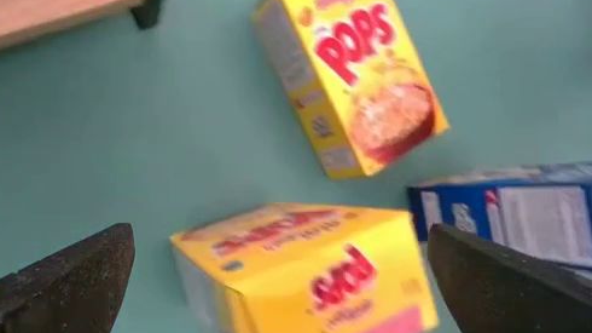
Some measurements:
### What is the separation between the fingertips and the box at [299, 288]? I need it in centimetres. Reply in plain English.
Right now, the box at [299, 288] is 2.0 cm from the gripper tips.

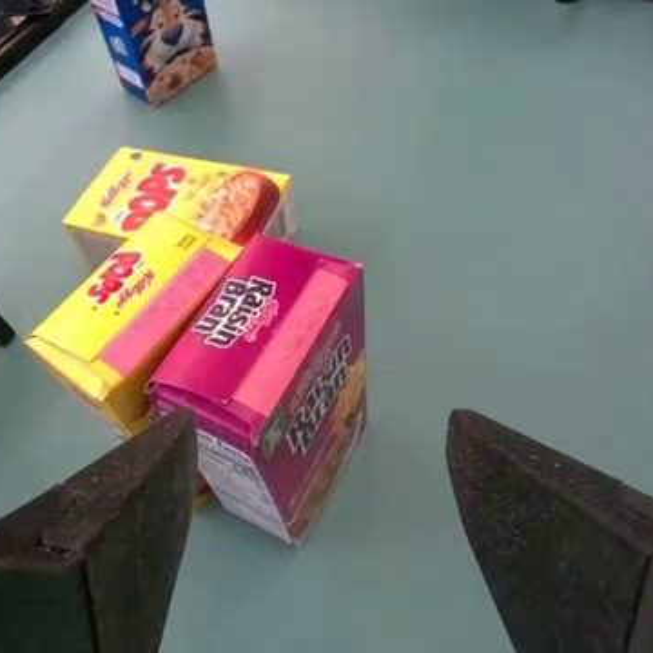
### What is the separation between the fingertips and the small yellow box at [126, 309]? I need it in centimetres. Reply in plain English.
Right now, the small yellow box at [126, 309] is 10.9 cm from the gripper tips.

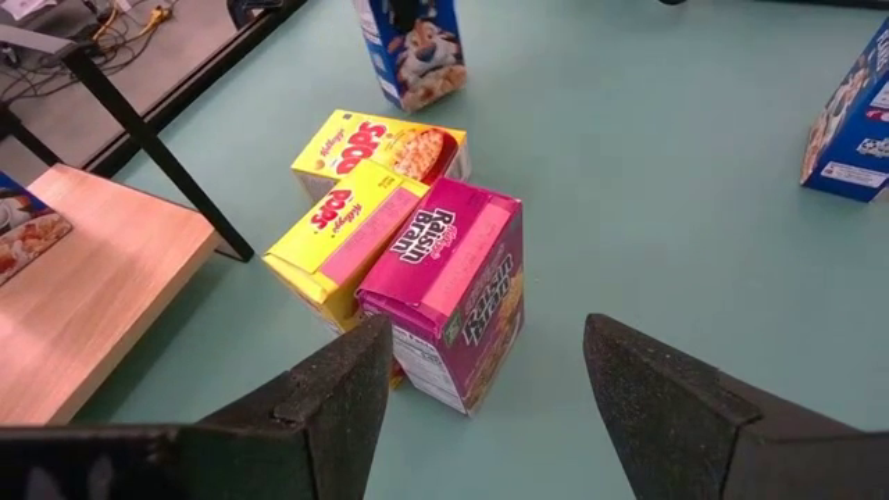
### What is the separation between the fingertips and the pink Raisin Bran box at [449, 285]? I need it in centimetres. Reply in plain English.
Right now, the pink Raisin Bran box at [449, 285] is 6.7 cm from the gripper tips.

